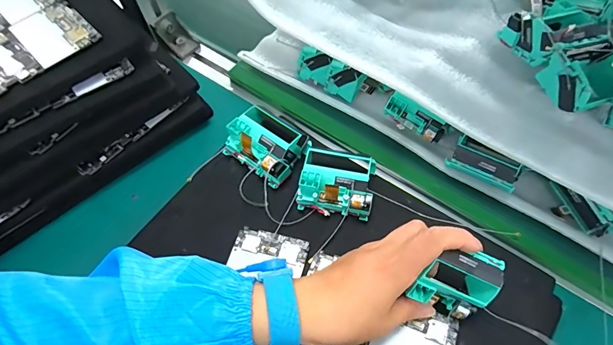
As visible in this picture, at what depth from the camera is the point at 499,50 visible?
1.217ft

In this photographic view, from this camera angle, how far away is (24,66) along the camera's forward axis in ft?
1.141

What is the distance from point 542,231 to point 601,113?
0.399 feet

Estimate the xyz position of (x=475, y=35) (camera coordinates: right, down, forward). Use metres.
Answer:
(0.177, -0.142, 0.384)

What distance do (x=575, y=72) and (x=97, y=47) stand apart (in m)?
0.418

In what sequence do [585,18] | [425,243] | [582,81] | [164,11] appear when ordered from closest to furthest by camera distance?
[425,243], [582,81], [585,18], [164,11]

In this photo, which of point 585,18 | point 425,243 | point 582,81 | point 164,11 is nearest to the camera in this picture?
point 425,243

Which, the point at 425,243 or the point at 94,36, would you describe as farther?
the point at 94,36

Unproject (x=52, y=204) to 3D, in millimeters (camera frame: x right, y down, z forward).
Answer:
(-247, 32, 393)

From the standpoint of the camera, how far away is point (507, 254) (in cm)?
33.7

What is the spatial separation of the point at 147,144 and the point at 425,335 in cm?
33.6

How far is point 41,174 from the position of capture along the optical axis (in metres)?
0.367

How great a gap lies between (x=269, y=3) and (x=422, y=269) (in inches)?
12.80

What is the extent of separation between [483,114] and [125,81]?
33.7 centimetres

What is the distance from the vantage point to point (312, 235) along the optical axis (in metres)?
0.353

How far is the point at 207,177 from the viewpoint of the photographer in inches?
15.51

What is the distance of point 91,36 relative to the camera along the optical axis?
0.361 metres

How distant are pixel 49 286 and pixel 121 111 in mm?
184

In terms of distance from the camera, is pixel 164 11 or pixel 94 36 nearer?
pixel 94 36

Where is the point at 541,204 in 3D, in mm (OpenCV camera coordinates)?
(243, 33, 369)

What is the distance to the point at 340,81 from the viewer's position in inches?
16.50

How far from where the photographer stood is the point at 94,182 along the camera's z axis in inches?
16.04

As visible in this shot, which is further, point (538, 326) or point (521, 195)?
point (521, 195)
